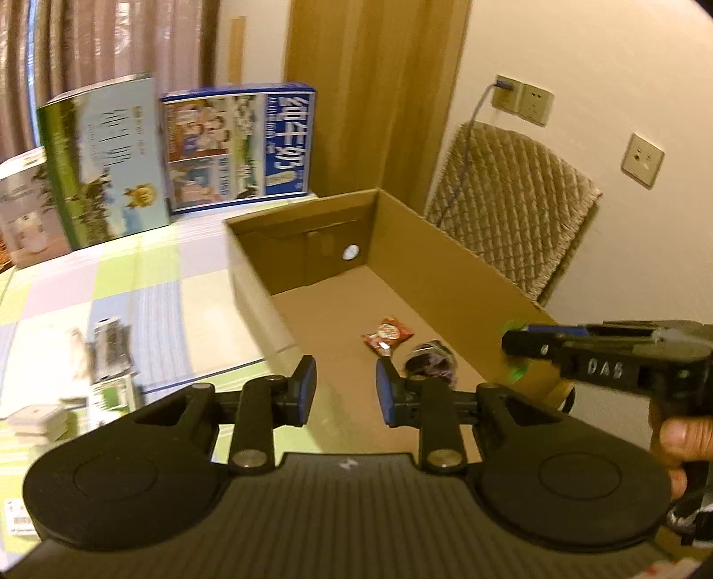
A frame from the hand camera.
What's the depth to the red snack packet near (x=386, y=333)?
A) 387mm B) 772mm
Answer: A) 387mm
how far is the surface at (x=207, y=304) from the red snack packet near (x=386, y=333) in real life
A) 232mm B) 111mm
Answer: A) 232mm
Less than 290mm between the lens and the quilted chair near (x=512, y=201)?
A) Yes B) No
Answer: B) No
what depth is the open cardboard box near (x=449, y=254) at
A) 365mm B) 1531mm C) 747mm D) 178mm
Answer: A) 365mm
